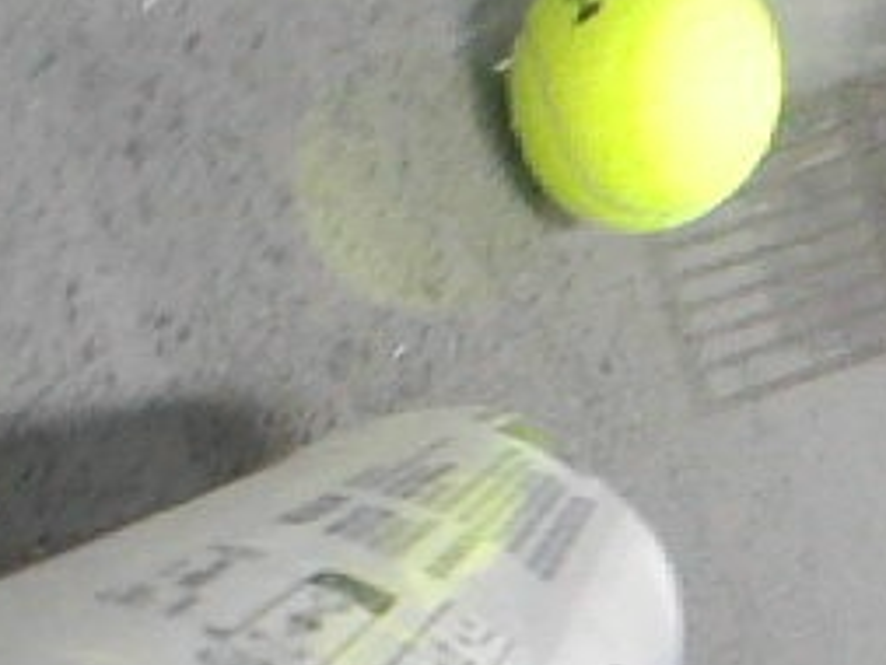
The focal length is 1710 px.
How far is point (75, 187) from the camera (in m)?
0.28
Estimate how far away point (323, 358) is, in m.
0.33
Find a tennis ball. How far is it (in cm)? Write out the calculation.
Location: (642, 78)
Opposite edges: (509, 85), (782, 85)
Size in the image = 782 - 509 = 273 px
Actual size ≈ 6.5 cm
Depth = focal length * actual size / size in the image = 1710 * 6.5 / 273 = 40.7 cm
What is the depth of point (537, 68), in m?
0.40
